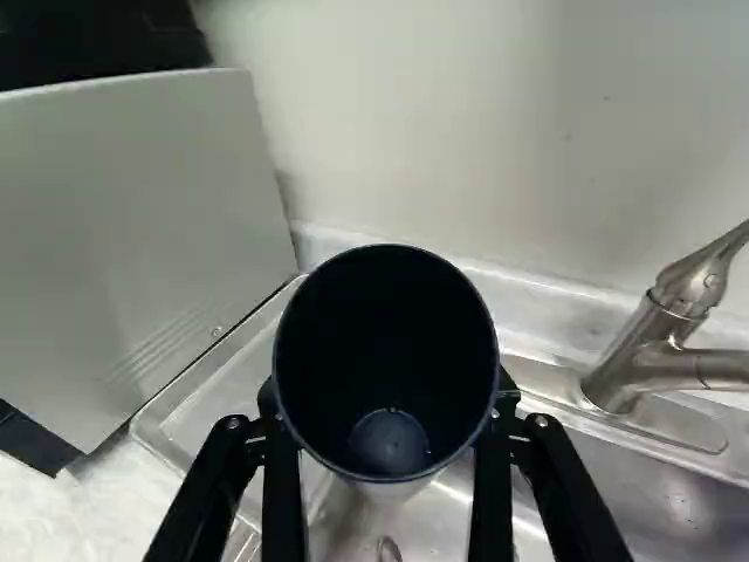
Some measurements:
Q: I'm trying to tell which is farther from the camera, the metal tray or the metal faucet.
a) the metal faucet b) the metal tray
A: b) the metal tray
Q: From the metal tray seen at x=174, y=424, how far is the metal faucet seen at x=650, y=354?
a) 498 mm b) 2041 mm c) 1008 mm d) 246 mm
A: a) 498 mm
